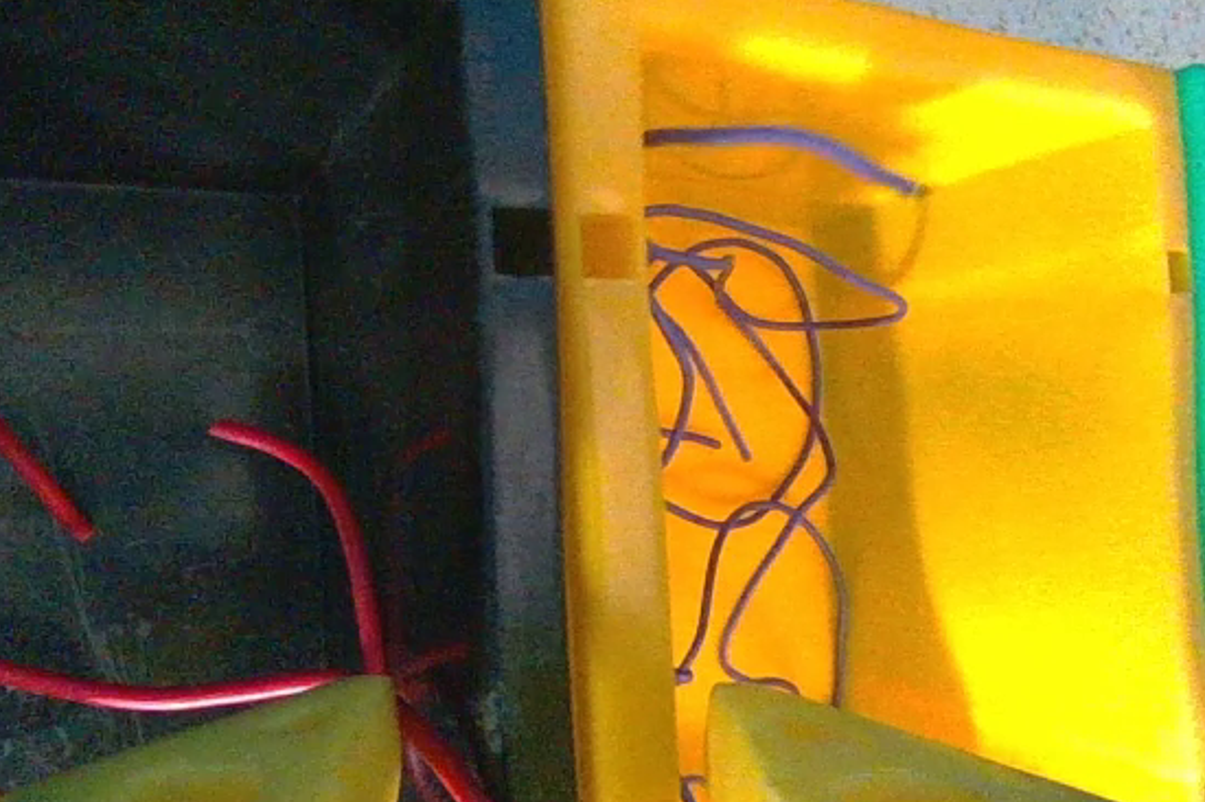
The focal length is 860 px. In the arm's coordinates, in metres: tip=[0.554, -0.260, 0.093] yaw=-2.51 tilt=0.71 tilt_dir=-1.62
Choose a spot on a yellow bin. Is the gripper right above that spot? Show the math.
Yellow bin: at (1008, 522)
Where the gripper would land: (550, 726)
Error right in the picture ≈ 0.102 m
Error up in the picture ≈ 0.019 m
Picture right, in the arm's axes = (cos(yaw), sin(yaw)) = (cos(-2.51), sin(-2.51)) = (-0.807, -0.590)
Picture up, in the arm's axes = (-sin(yaw), cos(yaw)) = (0.590, -0.807)
Move = error right × picture right + error up × picture up = 0.102 × (-0.807, -0.590) + 0.019 × (0.590, -0.807) = (-0.071, -0.076) m
New position = tip + move = (0.554, -0.260) + (-0.071, -0.076) = (0.483, -0.336) m
Length of the move = √((-0.071)² + (-0.076)²) = 0.104 m
Lined up (within 0.02 m)? 0.104 ≥ 0.02, so no
